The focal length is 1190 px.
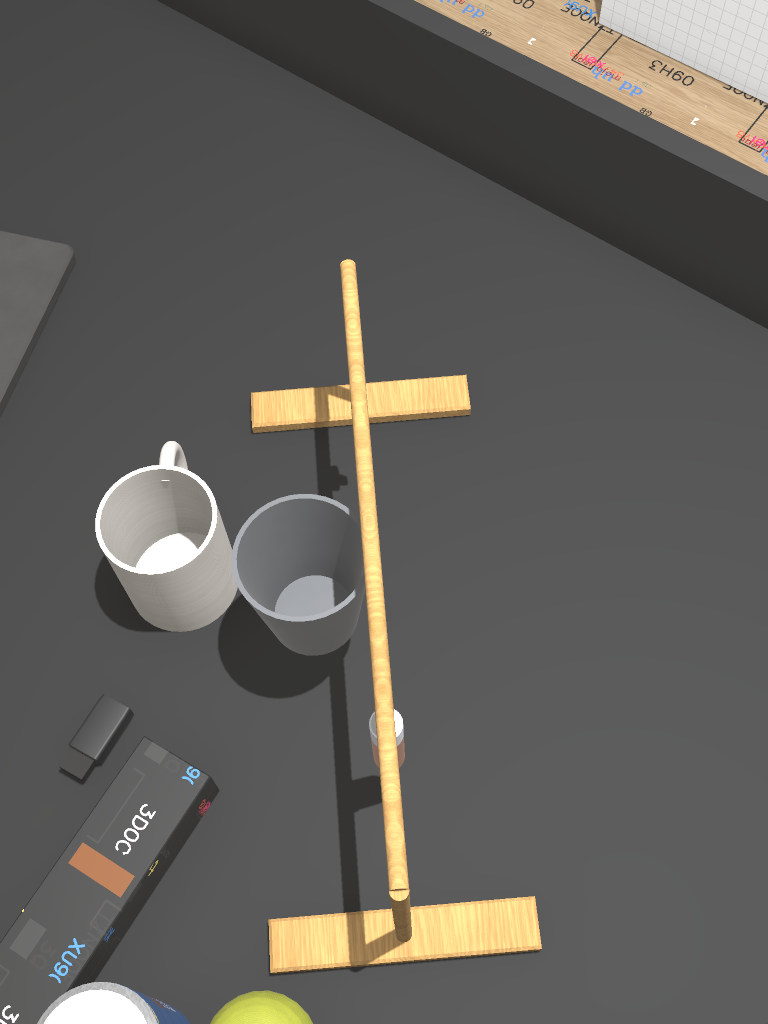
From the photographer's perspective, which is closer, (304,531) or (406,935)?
(406,935)

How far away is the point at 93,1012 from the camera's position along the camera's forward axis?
0.586m

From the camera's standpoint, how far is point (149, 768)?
727 mm

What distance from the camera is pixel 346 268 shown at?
2.383ft

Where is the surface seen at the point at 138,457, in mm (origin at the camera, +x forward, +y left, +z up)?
(868, 179, 40)

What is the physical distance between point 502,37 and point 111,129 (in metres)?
1.110

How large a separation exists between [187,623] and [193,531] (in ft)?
0.237

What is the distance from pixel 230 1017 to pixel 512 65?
666 millimetres

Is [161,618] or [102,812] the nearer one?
[102,812]

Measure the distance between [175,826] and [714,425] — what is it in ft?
1.541

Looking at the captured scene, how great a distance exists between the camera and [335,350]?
35.64 inches

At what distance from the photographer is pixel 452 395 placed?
0.870 metres

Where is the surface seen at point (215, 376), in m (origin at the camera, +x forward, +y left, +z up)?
(0.898, 0.127, 0.102)

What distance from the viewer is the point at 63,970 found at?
675 mm

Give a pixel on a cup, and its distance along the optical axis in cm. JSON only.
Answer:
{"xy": [303, 571], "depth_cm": 76.6}

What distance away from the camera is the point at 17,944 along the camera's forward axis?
2.239ft

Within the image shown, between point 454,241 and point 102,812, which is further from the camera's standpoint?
point 454,241

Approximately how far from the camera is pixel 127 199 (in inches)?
38.54

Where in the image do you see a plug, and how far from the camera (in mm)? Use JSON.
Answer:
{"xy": [96, 737], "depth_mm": 759}
